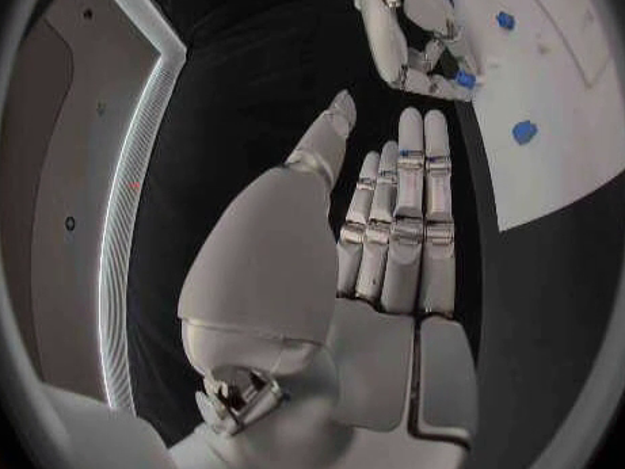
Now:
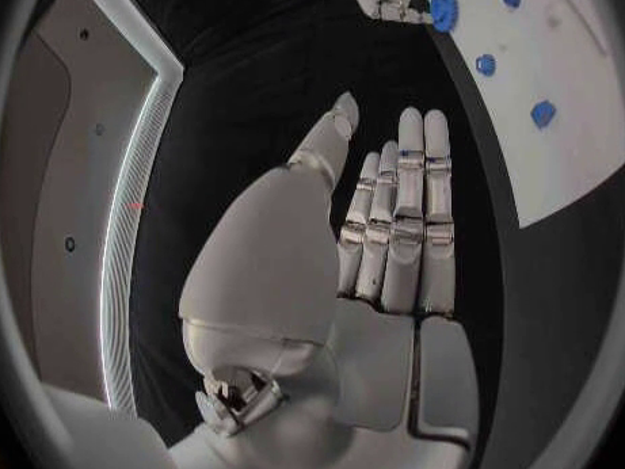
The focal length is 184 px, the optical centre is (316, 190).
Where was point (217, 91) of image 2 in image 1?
[220, 75]
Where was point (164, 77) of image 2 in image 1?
[167, 58]
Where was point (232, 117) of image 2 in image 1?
[234, 102]
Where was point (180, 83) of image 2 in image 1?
[183, 65]
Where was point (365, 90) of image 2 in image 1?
[363, 89]
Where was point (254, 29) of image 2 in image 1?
[258, 15]
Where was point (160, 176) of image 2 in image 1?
[160, 158]
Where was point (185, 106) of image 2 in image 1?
[186, 88]
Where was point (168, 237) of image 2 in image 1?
[168, 218]
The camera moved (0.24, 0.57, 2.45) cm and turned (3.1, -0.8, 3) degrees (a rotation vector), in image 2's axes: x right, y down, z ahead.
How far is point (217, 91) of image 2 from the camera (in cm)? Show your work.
Match in image 1: (220, 75)
Lens distortion: too large to triangulate
Depth by eye ~ 107.5 cm
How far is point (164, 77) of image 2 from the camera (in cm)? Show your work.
Match in image 1: (167, 58)
Lens distortion: too large to triangulate
Depth by eye ~ 113.7 cm
